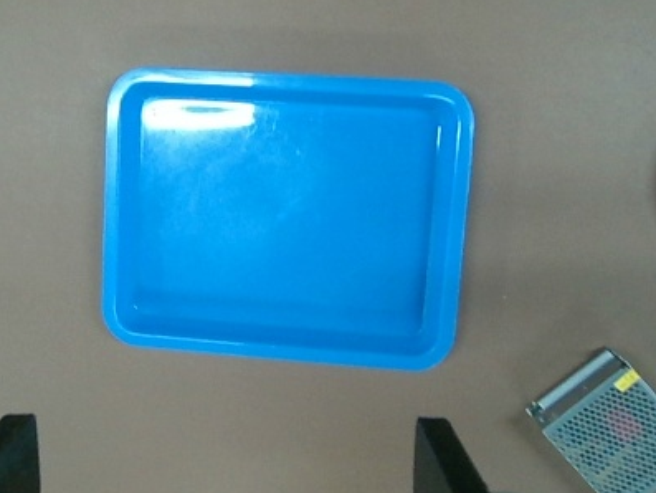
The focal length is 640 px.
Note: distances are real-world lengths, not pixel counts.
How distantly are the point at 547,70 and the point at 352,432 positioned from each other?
0.392m

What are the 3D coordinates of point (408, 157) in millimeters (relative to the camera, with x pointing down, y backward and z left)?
(-83, -607, -75)

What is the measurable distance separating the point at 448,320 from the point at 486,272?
0.207 feet

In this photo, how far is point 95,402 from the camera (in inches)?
25.41

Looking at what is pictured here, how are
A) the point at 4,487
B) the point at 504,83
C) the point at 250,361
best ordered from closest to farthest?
the point at 4,487
the point at 504,83
the point at 250,361

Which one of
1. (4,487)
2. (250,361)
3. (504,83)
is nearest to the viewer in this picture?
(4,487)

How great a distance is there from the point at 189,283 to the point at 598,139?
0.408 meters

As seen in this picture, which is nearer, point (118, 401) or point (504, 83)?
point (504, 83)

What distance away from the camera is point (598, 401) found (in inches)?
24.06

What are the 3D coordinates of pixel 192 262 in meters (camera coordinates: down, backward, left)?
(0.015, -0.622, 0.134)

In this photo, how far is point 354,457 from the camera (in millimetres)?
656

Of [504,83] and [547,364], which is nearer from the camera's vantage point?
[504,83]

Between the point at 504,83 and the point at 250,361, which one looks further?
the point at 250,361

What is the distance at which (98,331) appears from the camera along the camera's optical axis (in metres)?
0.633

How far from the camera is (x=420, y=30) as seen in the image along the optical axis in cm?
59.0

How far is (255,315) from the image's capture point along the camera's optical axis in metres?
0.631

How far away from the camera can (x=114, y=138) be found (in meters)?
0.578

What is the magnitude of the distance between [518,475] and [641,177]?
309 mm

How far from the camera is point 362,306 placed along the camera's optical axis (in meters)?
0.630

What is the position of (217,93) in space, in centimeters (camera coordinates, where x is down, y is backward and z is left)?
(-14.3, -58.6, 10.4)

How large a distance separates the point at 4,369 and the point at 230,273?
0.853 feet

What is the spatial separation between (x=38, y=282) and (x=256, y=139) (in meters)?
0.264

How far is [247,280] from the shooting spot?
62.6cm
